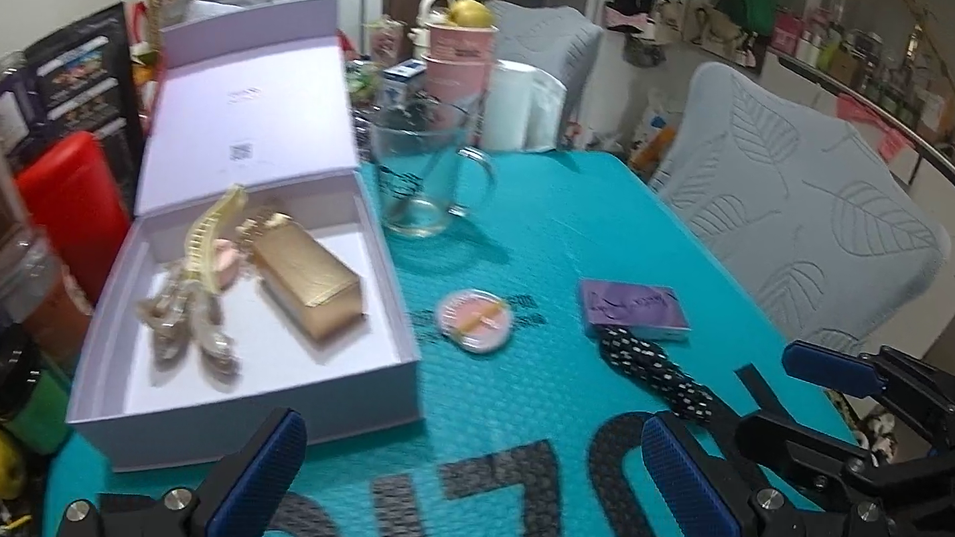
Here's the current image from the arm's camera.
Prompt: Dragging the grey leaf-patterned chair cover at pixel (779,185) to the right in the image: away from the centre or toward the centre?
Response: Away from the centre

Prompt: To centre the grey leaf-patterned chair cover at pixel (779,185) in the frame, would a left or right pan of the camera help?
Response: Right

